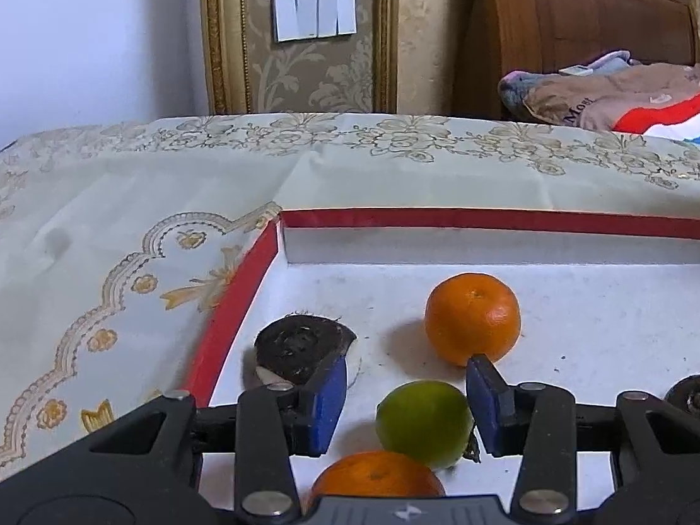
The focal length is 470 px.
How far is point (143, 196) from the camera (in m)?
0.34
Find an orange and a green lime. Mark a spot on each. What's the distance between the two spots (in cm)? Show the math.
Orange: at (472, 314), depth: about 19.4 cm
Green lime: at (423, 421), depth: about 15.1 cm
Offset across the image: about 3.8 cm
Depth offset = 19.4 - 15.1 = 4.3 cm
Total distance = sqrt(offset across the image^2 + depth offset^2) = sqrt(3.8^2 + 4.3^2) = 5.7 cm
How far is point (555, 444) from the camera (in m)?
0.08
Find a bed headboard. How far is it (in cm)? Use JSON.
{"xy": [553, 4], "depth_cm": 112.6}
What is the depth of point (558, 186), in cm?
37.8
